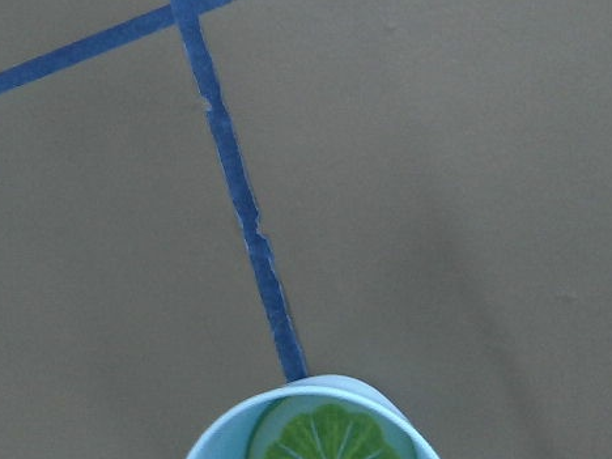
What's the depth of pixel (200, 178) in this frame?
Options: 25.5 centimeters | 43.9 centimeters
25.5 centimeters
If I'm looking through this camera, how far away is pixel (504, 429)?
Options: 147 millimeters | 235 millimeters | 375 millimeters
235 millimeters
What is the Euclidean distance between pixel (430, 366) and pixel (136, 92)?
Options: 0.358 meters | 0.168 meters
0.168 meters
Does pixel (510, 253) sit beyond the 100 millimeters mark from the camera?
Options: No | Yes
Yes
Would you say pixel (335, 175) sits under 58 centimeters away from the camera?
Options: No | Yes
Yes
